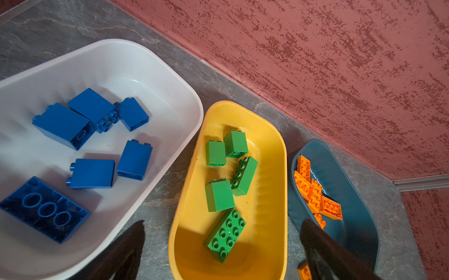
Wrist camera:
> If the glossy square blue brick at (92, 175) were removed, would the number of items to the right of the gripper, from the camera's view, go down?
No
> If the image is revealed gradually from the bottom up, which of the orange brick at (329, 207) or the blue lego brick at (61, 124) appears last?
The blue lego brick
> Seen by the camera, which item is not farther left, the orange brick at (329, 207) or the glossy square blue brick at (92, 175)?
The orange brick
> Rebuilding this photo as paper cutout layers, should the orange brick at (329, 207) be placed in front of the glossy square blue brick at (92, 175)?
No
> Reading the image line by line, starting at the top like a page of text, which of the blue lego brick at (61, 124) or the glossy square blue brick at (92, 175) comes earlier?
The blue lego brick
> If your gaze crosses the photo side to side and lands on the blue lego brick at (61, 124) earlier than the orange brick at (329, 207), which edge is it heading toward, left or right?
Right
